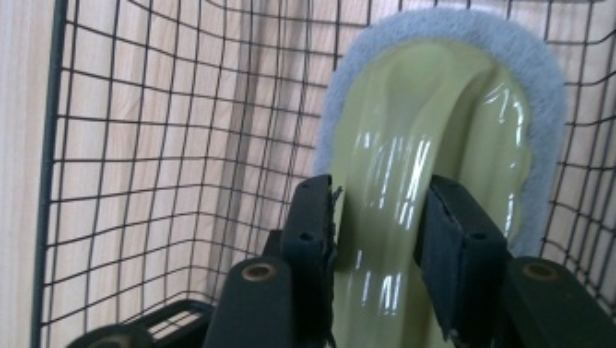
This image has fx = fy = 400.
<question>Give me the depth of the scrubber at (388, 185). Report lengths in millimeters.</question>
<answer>89 millimeters.</answer>
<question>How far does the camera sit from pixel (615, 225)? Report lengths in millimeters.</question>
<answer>125 millimeters.</answer>
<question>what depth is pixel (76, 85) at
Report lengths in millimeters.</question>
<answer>230 millimeters.</answer>
